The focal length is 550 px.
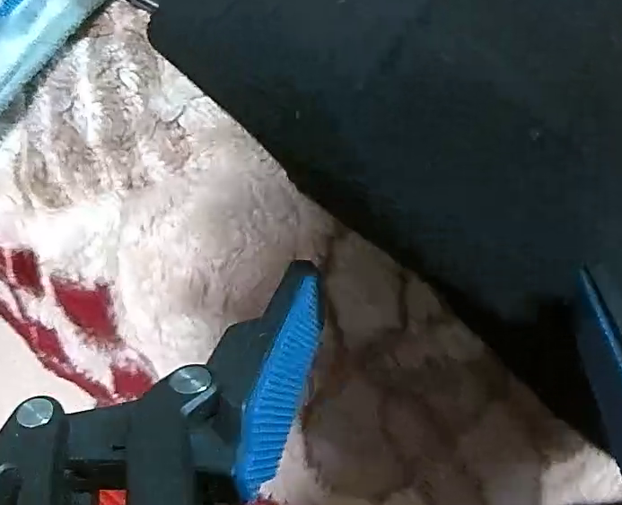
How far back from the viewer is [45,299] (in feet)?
0.64

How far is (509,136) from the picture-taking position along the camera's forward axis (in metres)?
0.12

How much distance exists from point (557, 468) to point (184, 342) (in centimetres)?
12.7

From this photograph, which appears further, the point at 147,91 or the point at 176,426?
the point at 147,91

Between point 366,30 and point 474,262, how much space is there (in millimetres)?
61

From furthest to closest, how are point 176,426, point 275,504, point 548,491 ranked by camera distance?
1. point 275,504
2. point 548,491
3. point 176,426

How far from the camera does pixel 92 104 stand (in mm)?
173

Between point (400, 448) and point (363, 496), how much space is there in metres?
0.03

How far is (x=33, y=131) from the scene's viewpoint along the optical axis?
0.585 ft

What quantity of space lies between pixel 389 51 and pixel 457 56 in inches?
0.65

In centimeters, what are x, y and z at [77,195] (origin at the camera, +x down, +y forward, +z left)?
(-1.6, 17.6, 8.0)

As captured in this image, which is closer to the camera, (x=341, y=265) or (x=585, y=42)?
(x=585, y=42)

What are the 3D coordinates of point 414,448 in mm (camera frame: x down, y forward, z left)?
(64, 170, -30)

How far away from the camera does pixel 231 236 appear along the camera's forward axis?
0.17 meters

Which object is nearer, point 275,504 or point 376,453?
point 376,453

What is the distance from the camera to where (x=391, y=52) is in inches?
4.81

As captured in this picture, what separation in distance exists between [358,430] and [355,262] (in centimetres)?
5.6

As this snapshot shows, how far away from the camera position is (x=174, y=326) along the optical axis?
0.18 metres

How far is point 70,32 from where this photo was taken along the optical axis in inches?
6.86

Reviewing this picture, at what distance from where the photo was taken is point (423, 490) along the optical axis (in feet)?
0.57

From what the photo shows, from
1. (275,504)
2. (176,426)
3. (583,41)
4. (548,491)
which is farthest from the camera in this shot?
(275,504)

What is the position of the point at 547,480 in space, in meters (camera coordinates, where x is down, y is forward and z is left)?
(0.079, 0.161, -0.072)

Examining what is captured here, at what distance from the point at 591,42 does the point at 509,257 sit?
0.06 meters
